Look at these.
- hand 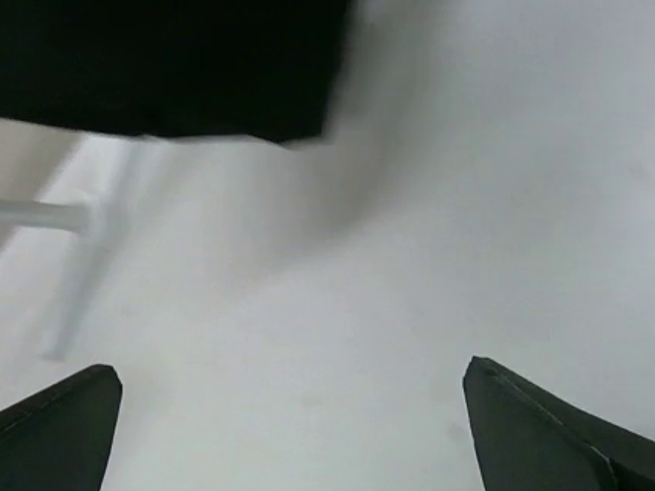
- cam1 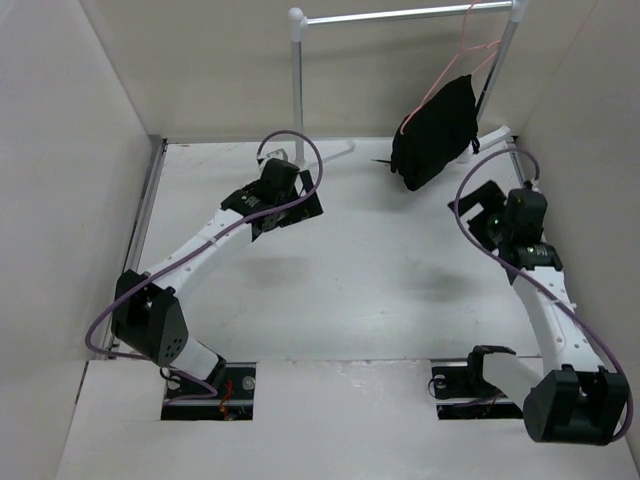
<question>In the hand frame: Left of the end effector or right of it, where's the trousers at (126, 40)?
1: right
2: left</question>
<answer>2</answer>
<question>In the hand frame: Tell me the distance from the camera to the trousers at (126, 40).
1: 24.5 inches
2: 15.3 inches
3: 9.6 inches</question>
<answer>3</answer>
